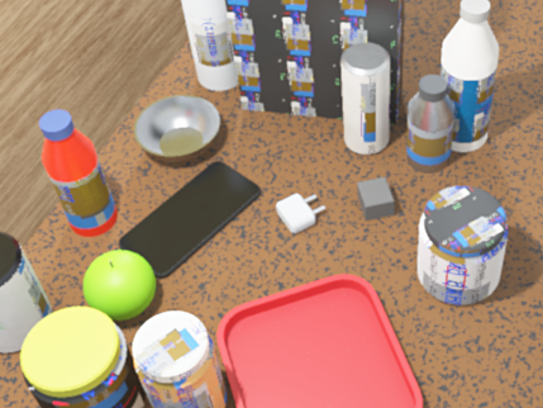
How far off is the bottle @ (76, 176) from whoever took this picture? In centimeters, please.

92.2 centimeters

Camera distance of the jar @ (180, 373)? In centimeters, please.

75.3 centimeters

Tell me the distance from the camera to the tray @ (318, 378). In centimeters, please.

85.8 centimeters

What's the 3D distance the tray @ (318, 378) to the bottle @ (76, 176)? In centimeters, please.

31.7 centimeters

Give the depth of the spot at pixel (201, 0) relative to the camera. In centimeters, please.

101.8 centimeters

The spot at pixel (410, 18) or the spot at pixel (256, 356): which one is farther away from the camera?

the spot at pixel (410, 18)

Using depth, how far is the spot at pixel (201, 0) from the jar @ (180, 373)? In centimeters, please.

45.7 centimeters

Depth to the spot at pixel (177, 25), please. In centimeters, please.

185.7 centimeters

